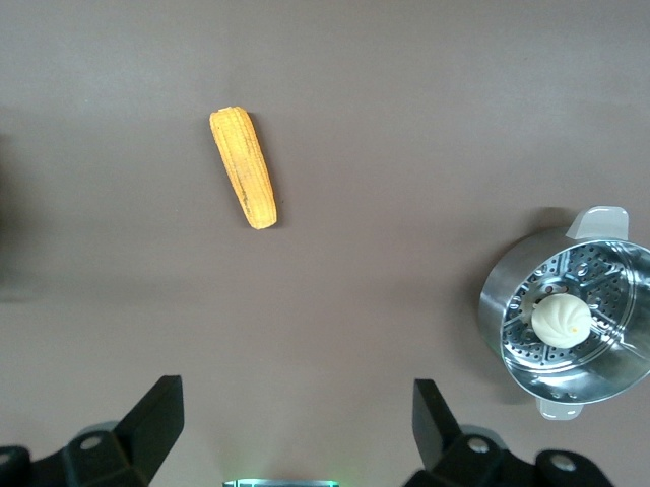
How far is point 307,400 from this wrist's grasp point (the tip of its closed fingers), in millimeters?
497

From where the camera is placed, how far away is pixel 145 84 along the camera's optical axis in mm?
492

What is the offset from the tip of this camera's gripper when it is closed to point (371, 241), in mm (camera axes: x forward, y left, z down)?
(389, -72, -64)

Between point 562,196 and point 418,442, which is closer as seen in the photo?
point 418,442

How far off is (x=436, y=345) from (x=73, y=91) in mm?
609

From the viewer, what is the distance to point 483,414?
0.637 metres

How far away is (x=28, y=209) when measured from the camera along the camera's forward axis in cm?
53.3

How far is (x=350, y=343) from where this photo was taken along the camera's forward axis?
0.596 m

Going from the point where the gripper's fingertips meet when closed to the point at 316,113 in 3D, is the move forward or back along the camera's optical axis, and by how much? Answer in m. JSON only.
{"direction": "forward", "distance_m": 0.340}

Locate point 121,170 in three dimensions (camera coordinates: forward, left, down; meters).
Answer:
(0.521, 0.275, -0.099)

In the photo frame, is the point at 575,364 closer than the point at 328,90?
No

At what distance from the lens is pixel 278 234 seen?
0.548 meters

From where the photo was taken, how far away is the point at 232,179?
0.488m

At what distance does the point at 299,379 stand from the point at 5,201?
1.589 ft

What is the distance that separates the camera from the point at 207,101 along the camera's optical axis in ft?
1.635

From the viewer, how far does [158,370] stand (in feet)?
1.982

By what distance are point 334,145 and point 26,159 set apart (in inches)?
16.04

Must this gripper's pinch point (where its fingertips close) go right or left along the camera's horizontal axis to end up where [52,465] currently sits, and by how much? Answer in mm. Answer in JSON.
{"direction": "left", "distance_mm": 63}

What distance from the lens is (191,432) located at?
636mm

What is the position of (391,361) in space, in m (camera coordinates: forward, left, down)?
(0.607, -0.099, 0.180)

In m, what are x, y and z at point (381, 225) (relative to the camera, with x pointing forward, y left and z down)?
(0.547, -0.075, -0.027)

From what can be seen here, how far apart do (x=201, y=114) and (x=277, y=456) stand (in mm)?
548

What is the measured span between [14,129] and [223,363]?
0.425 meters

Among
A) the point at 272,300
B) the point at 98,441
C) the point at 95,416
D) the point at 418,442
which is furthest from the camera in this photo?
the point at 95,416

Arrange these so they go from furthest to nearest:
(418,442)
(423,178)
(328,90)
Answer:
(423,178)
(328,90)
(418,442)

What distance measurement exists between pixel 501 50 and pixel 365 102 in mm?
181

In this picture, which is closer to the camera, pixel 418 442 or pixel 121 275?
pixel 418 442
